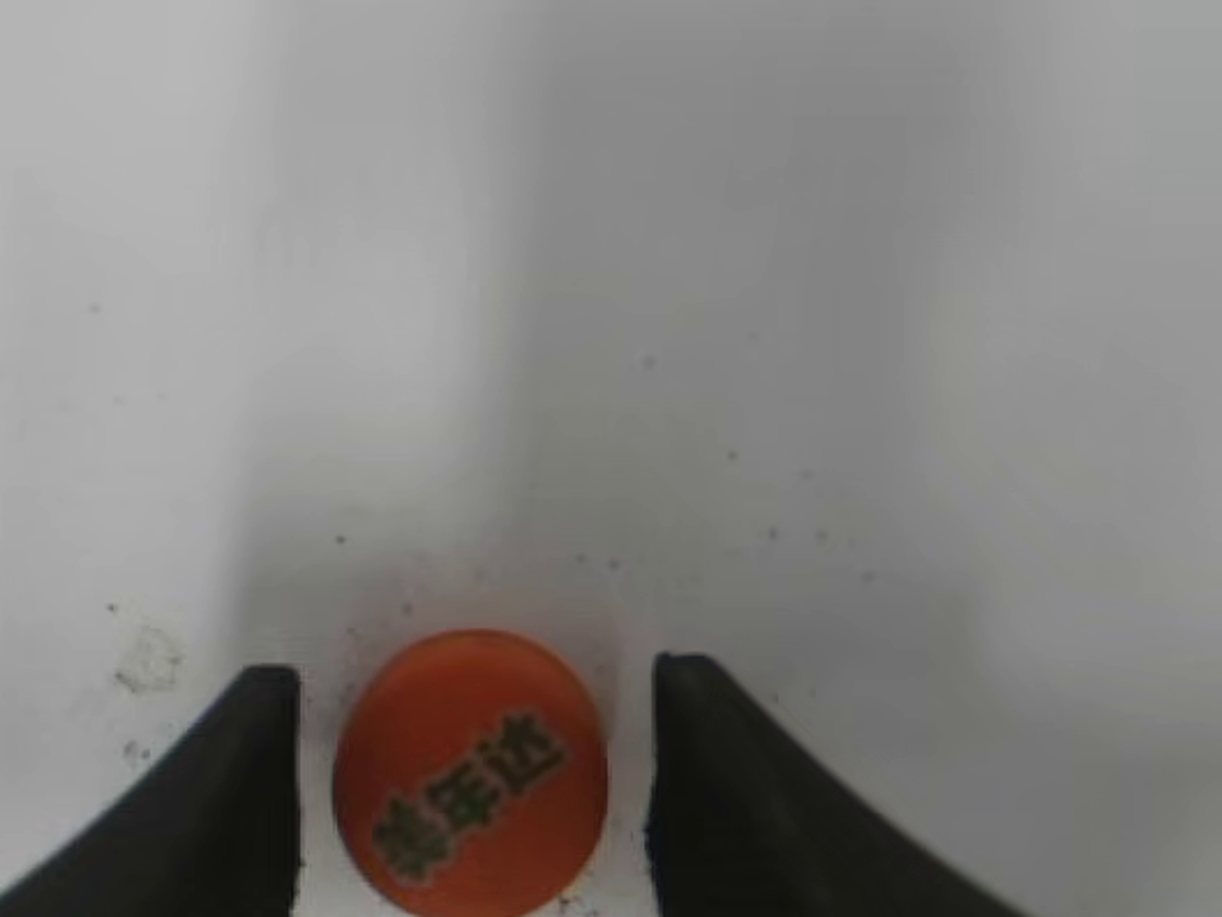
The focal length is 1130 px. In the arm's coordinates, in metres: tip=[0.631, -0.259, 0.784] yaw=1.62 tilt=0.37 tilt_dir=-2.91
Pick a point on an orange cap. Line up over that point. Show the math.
Orange cap: at (472, 774)
Where the gripper would land: (477, 750)
Gap right in the picture: about 0.000 m
Gap up in the picture: about 0.002 m
Picture right, in the arm's axes = (cos(yaw), sin(yaw)) = (cos(1.62), sin(1.62)) = (-0.049, 0.999)
Picture up, in the arm's axes = (-sin(yaw), cos(yaw)) = (-0.999, -0.049)
Move = gap right * picture right + gap up * picture up = 0.000 * (-0.049, 0.999) + 0.002 * (-0.999, -0.049) = (-0.002, 0.000) m
Target = tip + move = (0.631, -0.259) + (-0.002, 0.000) = (0.629, -0.259) m
Length of the move = sqrt((-0.002)^2 + 0.000^2) = 0.002 m
Lined up before moving (within 0.02 m)? 0.002 < 0.02, so yes
